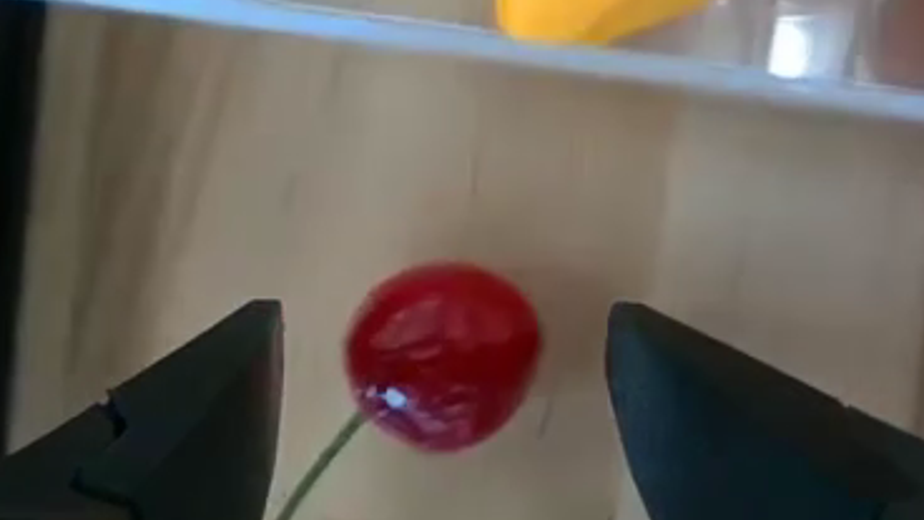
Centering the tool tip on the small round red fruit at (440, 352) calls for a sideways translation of 0.2 centimeters to the left.
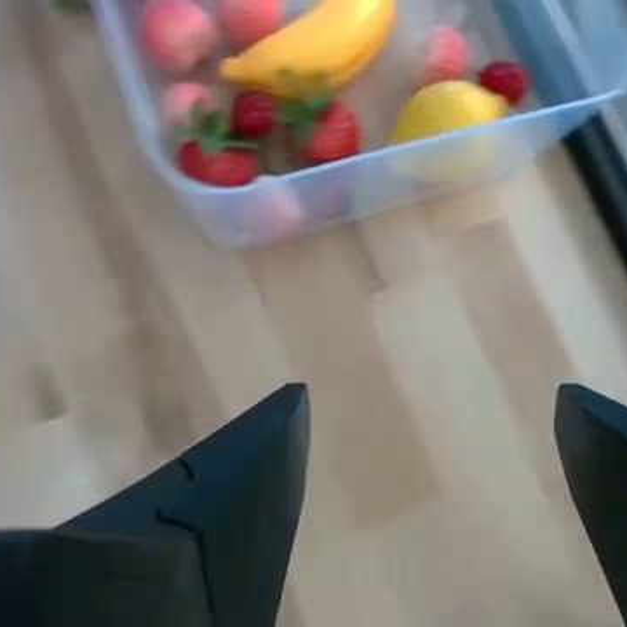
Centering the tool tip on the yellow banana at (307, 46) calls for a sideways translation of 5.2 centimeters to the left.
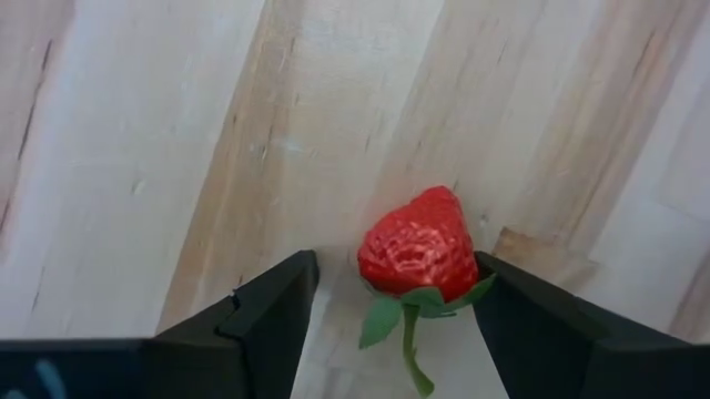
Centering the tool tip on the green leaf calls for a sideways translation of 1.9 centimeters to the right.
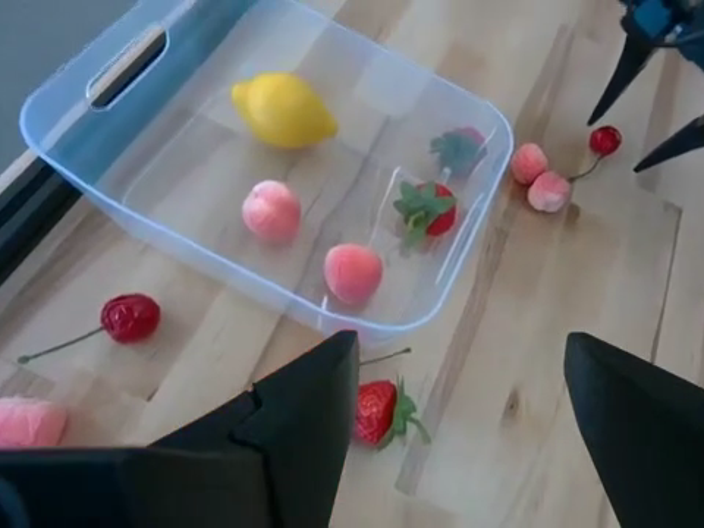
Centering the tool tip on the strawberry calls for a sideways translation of 3.1 centimeters to the left.
